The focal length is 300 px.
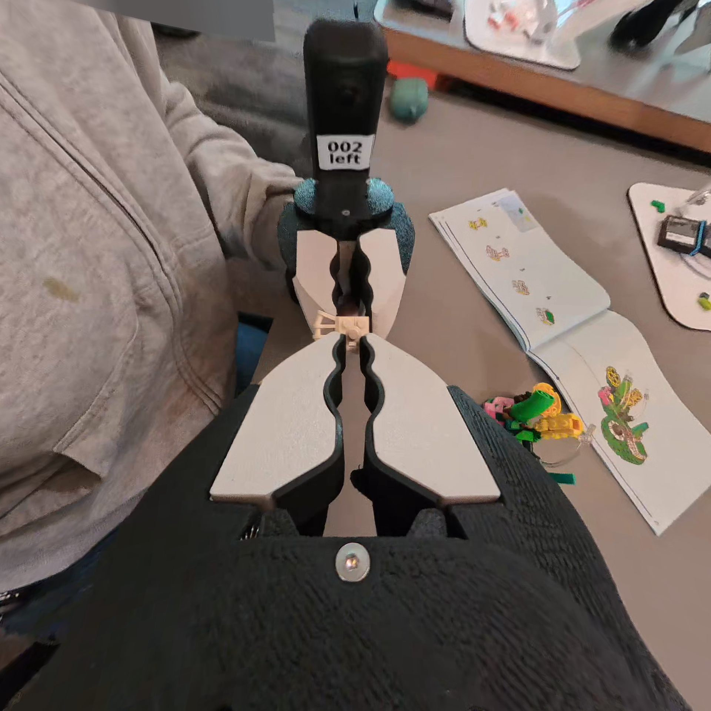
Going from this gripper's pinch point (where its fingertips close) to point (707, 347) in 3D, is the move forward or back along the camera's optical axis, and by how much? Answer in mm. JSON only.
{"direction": "forward", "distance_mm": 199}

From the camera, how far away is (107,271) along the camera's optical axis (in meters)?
0.183

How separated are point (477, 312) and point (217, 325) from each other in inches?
10.98

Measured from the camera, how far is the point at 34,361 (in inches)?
5.84

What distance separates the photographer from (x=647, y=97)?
415mm

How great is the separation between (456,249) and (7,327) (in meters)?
0.366

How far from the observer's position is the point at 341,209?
20.9 centimetres

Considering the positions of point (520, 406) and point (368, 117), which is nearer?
point (368, 117)

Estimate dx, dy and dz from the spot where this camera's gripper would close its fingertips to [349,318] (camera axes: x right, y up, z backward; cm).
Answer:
(-0.3, 1.2, -1.9)

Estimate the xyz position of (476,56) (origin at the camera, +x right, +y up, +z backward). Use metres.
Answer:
(0.163, 0.404, -0.403)

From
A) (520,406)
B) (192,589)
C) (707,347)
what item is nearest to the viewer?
(192,589)

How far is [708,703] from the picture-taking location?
0.756 ft

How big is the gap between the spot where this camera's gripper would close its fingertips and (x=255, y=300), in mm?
992

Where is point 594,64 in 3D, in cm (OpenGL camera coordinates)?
(34.3, 41.8, -42.9)

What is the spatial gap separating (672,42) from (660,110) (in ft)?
0.657

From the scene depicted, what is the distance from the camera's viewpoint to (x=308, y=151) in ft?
4.439

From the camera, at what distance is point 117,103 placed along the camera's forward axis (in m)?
0.189

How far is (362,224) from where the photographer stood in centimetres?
20.8

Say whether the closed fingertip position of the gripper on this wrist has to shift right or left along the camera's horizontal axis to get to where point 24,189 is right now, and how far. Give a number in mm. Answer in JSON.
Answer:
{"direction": "left", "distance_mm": 167}

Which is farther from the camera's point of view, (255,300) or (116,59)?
(255,300)

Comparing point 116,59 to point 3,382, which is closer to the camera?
point 3,382

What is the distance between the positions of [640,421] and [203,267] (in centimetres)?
45.3

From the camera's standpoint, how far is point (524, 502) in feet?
0.206

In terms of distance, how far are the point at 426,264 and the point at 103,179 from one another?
28.0 cm

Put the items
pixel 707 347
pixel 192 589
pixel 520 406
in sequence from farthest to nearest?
pixel 707 347, pixel 520 406, pixel 192 589

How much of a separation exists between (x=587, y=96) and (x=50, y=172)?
60.9cm

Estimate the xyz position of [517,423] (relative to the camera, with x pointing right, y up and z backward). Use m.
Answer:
(0.141, -0.059, -0.261)
